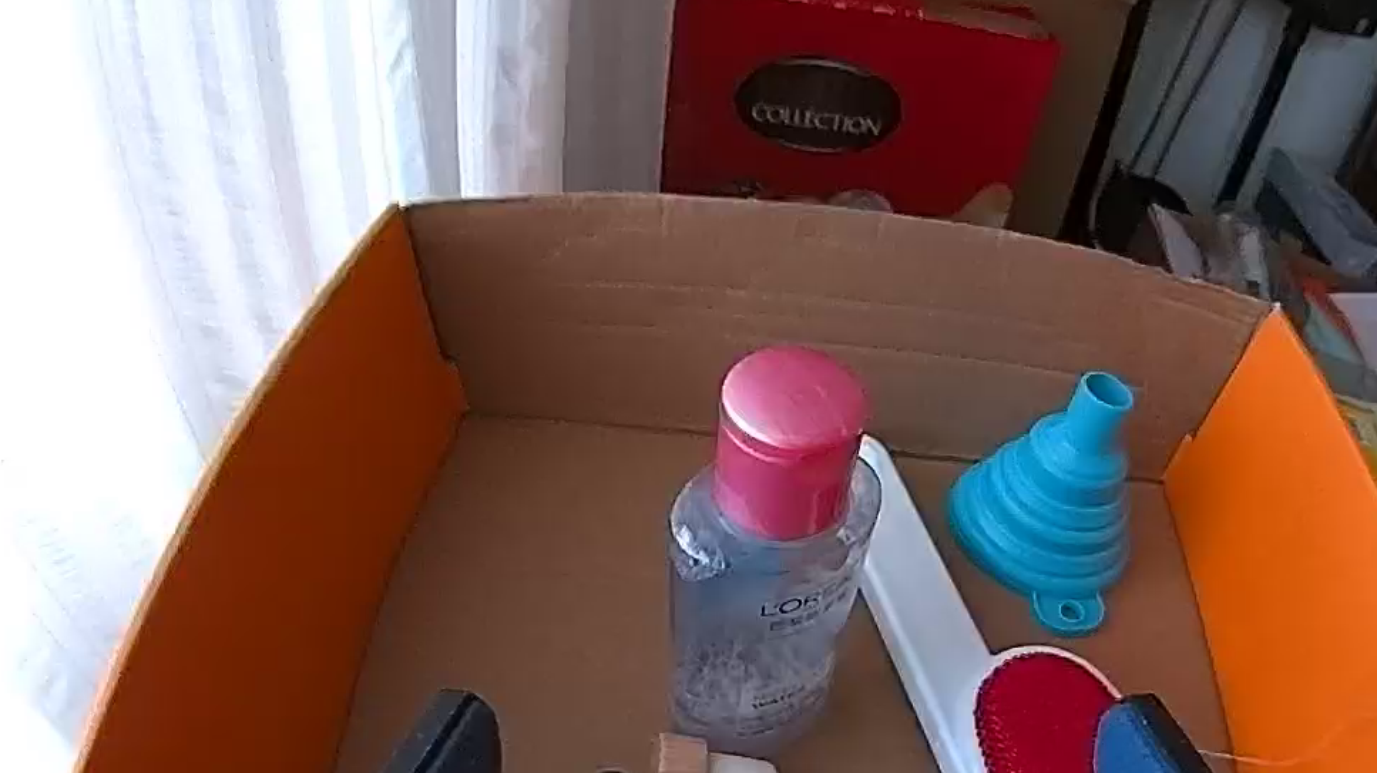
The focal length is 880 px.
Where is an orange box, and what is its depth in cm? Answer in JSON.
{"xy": [433, 501], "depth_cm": 28.7}
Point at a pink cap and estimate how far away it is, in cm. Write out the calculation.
Location: (789, 432)
Edge pixels: (774, 539), (801, 347)
Size in pixels = √((801 − 774)² + (539 − 347)²) = 194 px
True size ≈ 3.7 cm
Depth = focal length × true size / size in pixels = 880 × 3.7 / 194 = 16.8 cm
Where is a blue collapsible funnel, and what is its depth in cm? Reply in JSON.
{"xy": [1043, 508], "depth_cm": 27.7}
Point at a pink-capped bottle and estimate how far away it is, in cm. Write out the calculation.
Location: (766, 534)
Edge pixels: (670, 524), (859, 574)
Size in pixels = √((859 − 670)² + (574 − 524)²) = 196 px
True size ≈ 4.1 cm
Depth = focal length × true size / size in pixels = 880 × 4.1 / 196 = 18.4 cm
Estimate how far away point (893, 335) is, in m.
0.30
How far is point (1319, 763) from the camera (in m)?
0.21
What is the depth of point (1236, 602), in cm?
26.9
